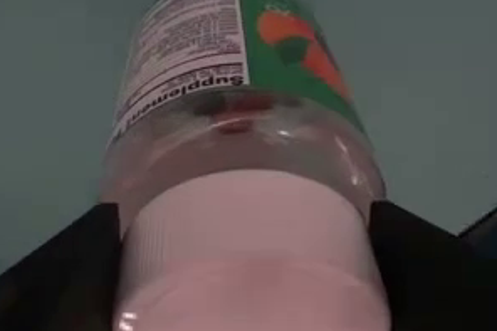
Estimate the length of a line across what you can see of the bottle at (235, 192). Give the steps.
Actual size ≈ 5.2 cm
Edges: (118, 203), (381, 180)
Size in the image = √((381 − 118)² + (203 − 180)²) = 264 px
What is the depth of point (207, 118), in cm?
10.5
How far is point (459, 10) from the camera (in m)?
0.238
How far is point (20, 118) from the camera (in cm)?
23.0
